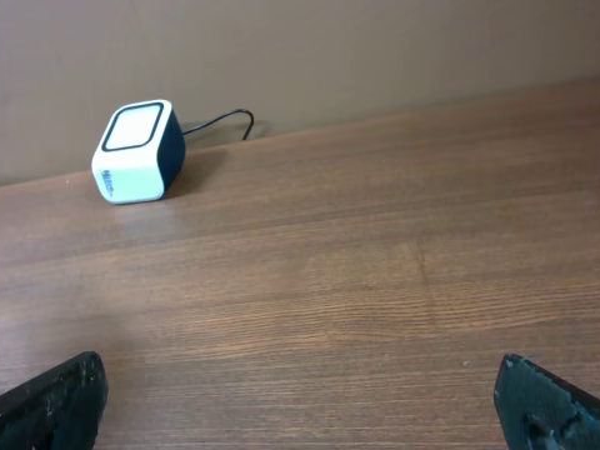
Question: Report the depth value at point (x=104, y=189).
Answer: 500 millimetres

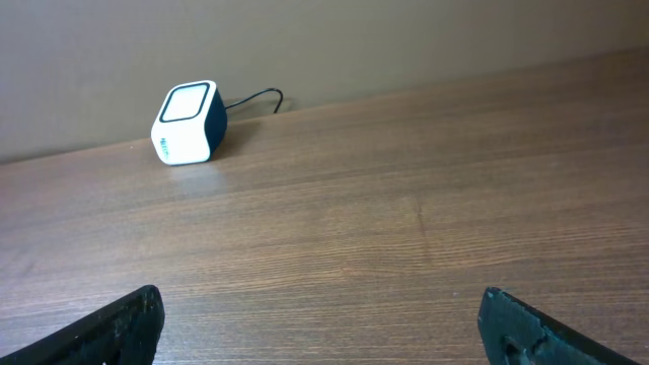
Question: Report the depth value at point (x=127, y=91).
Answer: 601 millimetres

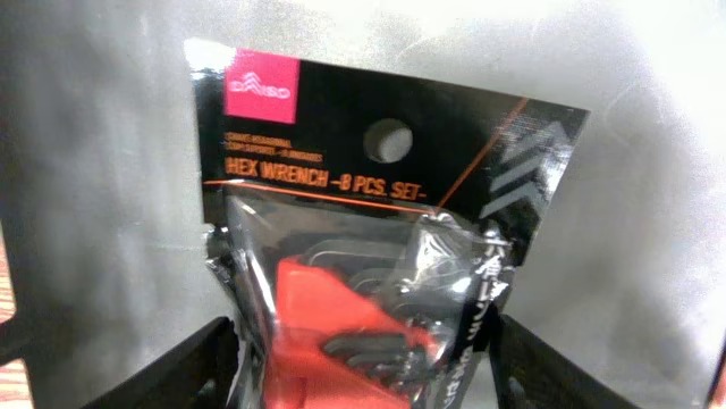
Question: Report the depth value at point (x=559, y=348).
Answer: 98 millimetres

